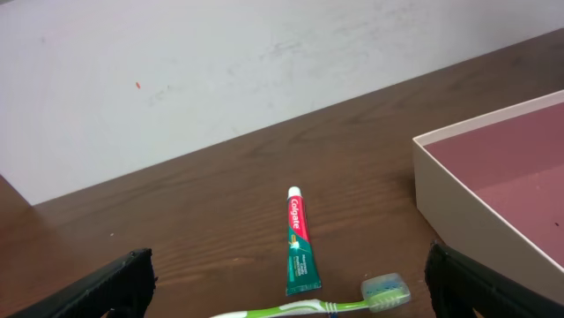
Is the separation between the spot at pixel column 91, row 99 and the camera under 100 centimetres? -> Yep
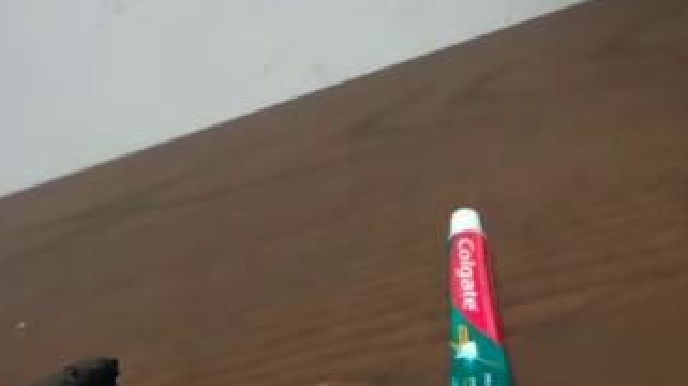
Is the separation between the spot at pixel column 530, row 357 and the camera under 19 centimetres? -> Nope
